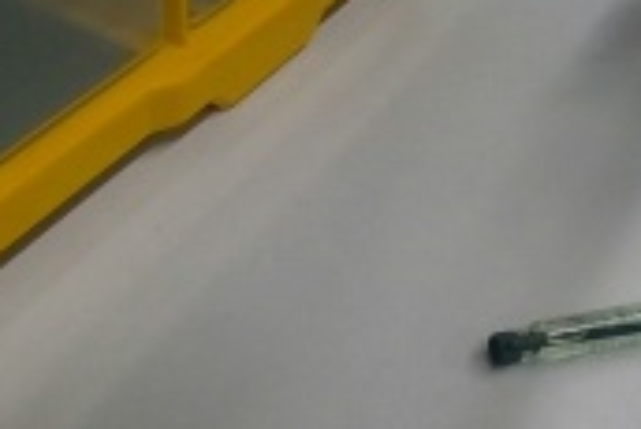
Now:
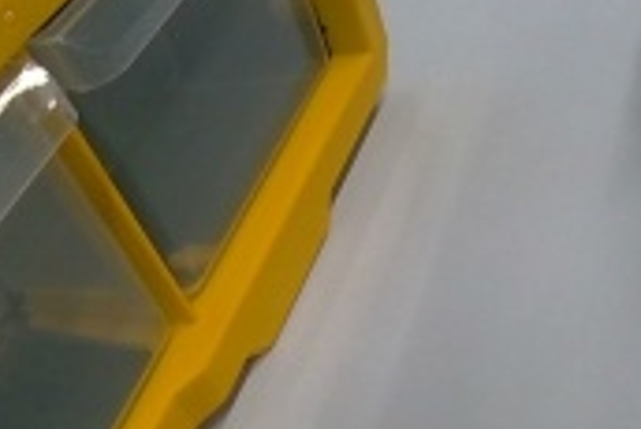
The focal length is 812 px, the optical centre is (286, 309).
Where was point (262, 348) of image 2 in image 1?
[224, 103]
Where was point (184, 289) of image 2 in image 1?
[189, 14]
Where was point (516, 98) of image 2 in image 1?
[497, 10]
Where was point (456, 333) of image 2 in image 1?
[390, 151]
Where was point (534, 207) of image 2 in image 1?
[484, 90]
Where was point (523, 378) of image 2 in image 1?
[433, 198]
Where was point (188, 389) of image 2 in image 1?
[161, 94]
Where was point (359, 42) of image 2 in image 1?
out of view
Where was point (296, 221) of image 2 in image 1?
[291, 15]
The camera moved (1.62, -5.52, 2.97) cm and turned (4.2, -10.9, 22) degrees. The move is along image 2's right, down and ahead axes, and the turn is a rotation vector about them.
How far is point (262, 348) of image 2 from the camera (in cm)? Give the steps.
Same point in image 1: (224, 103)
Lens distortion: small
With the camera's turn undone = (224, 103) rotated by (-4.2, 10.9, -22) degrees = (315, 173)
Shift in y = 173 - 348 = -175 px
Pixels from centre = 173 - 309 = -136 px
Depth = (focal length · move down - pixels from centre · move ahead) / shift = (812 · (-5.52) - (-136) · 2.97) / (-175) = (-4482.24 - (-403.92)) / (-175) = -4078.32 / (-175) = 23.3 cm
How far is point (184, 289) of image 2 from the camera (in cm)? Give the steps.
Same point in image 1: (189, 14)
Lens distortion: small
With the camera's turn undone = (189, 14) rotated by (-4.2, 10.9, -22) degrees = (252, 109)
Shift in y = 109 - 289 = -180 px
Pixels from centre = 109 - 309 = -200 px
Depth = (focal length · move down - pixels from centre · move ahead) / shift = (812 · (-5.52) - (-200) · 2.97) / (-180) = (-4482.24 - (-594)) / (-180) = -3888.24 / (-180) = 21.6 cm
